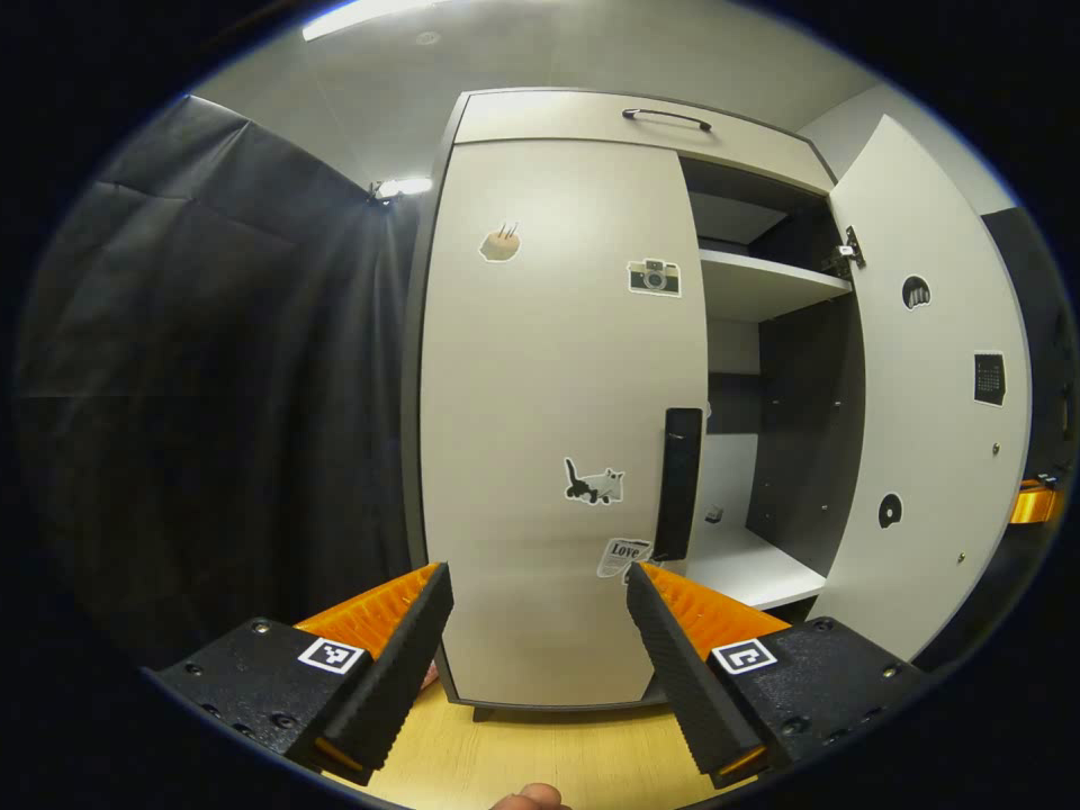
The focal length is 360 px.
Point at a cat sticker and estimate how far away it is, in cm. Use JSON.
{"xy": [594, 491], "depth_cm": 29.8}
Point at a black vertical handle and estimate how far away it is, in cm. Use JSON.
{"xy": [684, 417], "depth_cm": 25.8}
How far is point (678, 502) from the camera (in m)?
0.263
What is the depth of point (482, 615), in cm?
30.6
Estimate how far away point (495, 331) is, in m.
0.297
